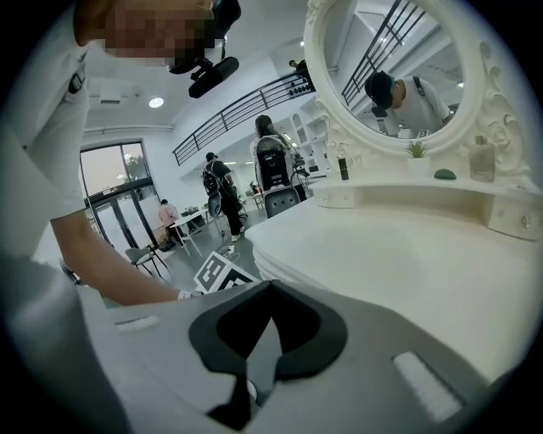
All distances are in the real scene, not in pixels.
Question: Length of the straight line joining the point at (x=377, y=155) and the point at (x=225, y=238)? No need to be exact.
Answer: 2.8 metres

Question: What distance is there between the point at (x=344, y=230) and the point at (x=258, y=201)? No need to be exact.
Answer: 4.3 metres

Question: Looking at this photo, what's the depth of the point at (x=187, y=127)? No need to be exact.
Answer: 3.9 metres

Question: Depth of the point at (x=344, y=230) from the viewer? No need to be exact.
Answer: 0.3 metres

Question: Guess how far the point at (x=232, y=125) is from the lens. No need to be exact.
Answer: 3.5 metres

